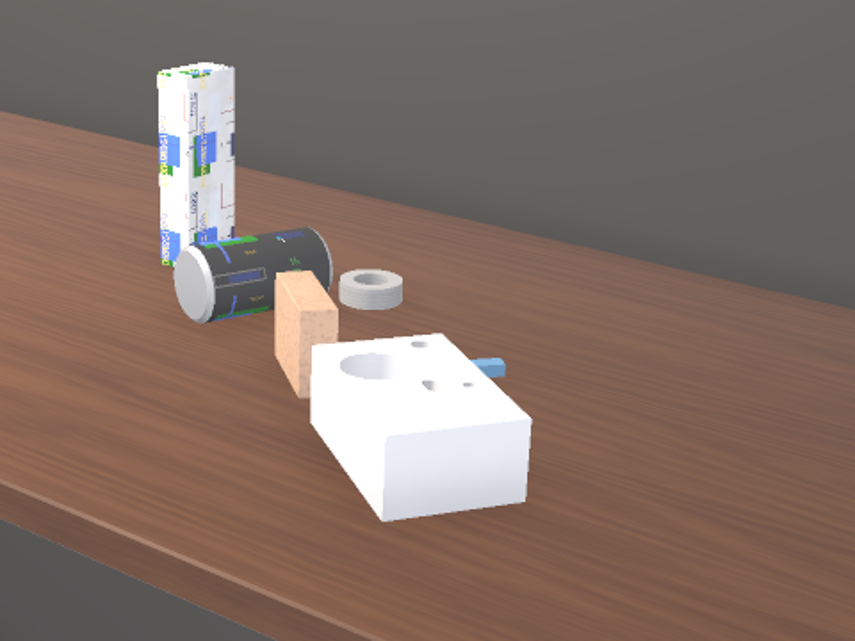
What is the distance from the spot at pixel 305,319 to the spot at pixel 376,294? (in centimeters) Approximately 21.3 centimeters.
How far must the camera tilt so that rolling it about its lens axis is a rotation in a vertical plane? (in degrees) Approximately 20 degrees.
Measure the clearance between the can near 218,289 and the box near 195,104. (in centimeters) Approximately 8.7 centimeters.
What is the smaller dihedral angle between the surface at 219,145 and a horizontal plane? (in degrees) Approximately 90 degrees.
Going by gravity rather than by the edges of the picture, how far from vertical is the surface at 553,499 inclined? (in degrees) Approximately 90 degrees.
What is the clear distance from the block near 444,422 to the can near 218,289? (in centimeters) Approximately 19.2 centimeters.
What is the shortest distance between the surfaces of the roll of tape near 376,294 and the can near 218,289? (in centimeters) Approximately 1.6 centimeters.
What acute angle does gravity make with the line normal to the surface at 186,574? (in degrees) Approximately 90 degrees.
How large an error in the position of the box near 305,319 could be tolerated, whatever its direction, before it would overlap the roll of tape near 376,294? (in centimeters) Approximately 11.5 centimeters.
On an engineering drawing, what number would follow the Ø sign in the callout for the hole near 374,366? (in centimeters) Approximately 4.9 centimeters.
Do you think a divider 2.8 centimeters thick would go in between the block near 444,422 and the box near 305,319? Yes.
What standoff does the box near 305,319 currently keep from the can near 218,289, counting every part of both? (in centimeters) Approximately 6.6 centimeters.
